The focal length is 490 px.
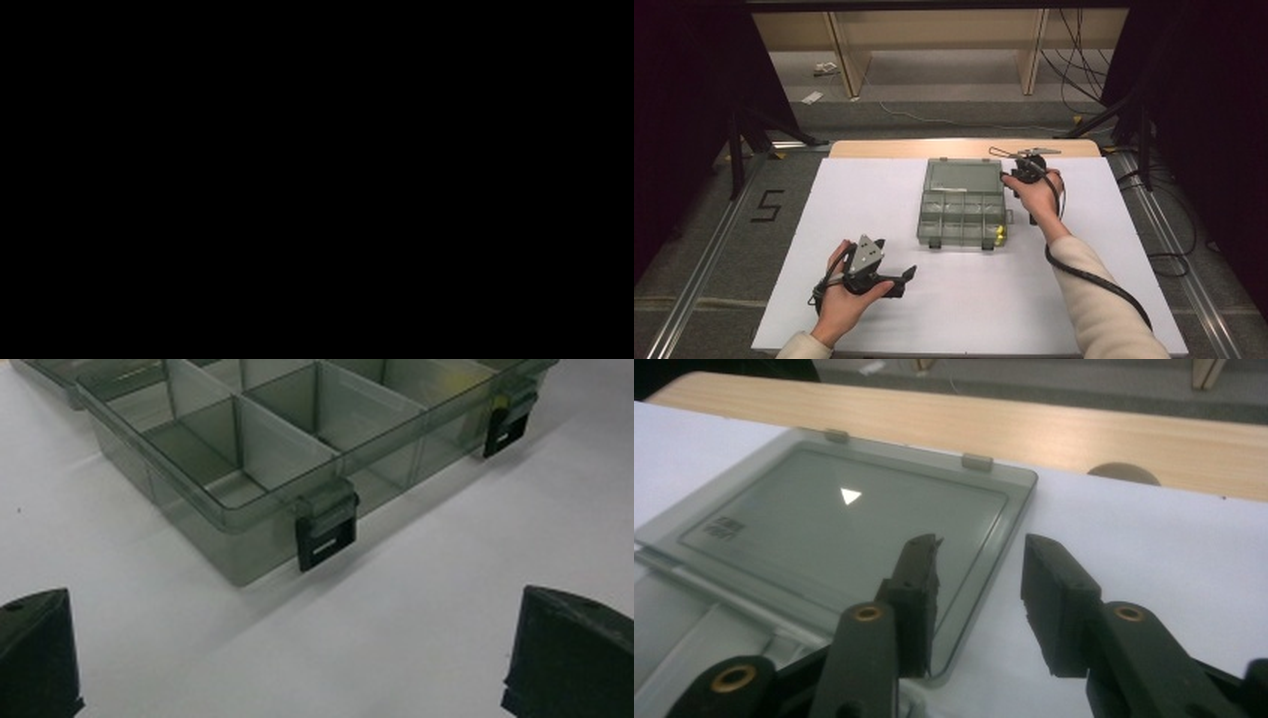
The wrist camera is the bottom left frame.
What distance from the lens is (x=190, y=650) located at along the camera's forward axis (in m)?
0.167

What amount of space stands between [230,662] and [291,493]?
0.205 feet

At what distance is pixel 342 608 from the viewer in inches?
7.32

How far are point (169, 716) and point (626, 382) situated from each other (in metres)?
0.329

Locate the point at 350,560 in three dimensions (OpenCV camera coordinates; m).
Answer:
(0.013, 0.010, 0.204)

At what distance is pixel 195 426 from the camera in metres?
0.206

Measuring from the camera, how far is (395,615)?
0.608 ft

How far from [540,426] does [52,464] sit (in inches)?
10.32

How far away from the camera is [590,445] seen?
10.83 inches

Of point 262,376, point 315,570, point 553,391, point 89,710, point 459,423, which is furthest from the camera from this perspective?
point 553,391

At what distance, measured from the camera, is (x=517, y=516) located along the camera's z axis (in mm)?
231

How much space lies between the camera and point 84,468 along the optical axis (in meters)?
0.240

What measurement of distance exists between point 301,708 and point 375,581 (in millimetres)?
62

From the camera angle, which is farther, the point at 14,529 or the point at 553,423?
the point at 553,423

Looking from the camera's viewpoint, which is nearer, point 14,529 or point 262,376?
point 14,529

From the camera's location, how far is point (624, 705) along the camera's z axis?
76mm

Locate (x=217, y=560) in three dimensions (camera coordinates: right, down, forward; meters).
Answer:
(-0.039, 0.009, 0.188)

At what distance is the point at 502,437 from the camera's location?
24.8 cm

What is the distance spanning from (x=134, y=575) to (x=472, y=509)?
152mm

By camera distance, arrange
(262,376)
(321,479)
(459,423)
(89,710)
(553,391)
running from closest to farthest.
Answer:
(89,710)
(321,479)
(459,423)
(262,376)
(553,391)

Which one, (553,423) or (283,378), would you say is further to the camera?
(553,423)

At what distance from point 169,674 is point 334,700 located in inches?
2.22

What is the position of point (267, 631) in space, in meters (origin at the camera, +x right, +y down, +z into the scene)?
(-0.018, 0.034, 0.176)
